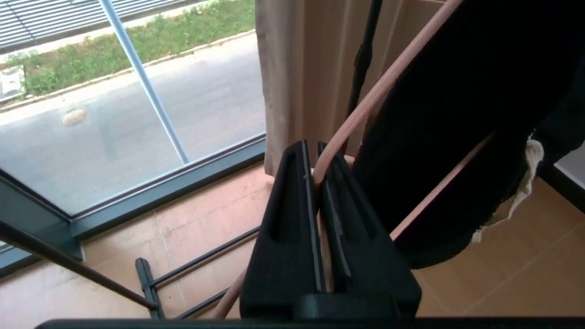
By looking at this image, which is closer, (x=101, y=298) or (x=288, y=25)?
(x=288, y=25)

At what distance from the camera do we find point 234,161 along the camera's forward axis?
4.687 feet

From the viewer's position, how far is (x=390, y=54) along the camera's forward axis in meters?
0.993

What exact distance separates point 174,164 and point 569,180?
179.7 centimetres

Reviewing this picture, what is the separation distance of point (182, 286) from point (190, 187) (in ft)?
1.406

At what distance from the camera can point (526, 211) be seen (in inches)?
52.42

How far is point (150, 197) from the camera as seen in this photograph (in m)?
1.322

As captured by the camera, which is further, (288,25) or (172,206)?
(172,206)

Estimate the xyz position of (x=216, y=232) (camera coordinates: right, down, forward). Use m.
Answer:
(-0.309, 0.288, 1.268)

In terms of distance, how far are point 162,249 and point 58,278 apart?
397 millimetres

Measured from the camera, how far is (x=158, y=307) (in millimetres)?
1074

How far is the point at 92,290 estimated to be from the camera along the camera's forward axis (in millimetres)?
1129

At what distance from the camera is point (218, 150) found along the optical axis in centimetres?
145.7

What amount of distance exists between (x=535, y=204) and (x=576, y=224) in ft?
0.522

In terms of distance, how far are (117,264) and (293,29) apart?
1.105m

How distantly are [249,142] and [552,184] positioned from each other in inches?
57.61

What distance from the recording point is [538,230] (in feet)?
4.181

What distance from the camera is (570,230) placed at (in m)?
1.271

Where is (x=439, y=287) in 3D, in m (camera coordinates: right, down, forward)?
(0.578, 0.472, 1.140)

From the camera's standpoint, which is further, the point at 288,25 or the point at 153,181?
the point at 153,181

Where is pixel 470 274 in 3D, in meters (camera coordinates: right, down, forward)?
(0.716, 0.434, 1.167)
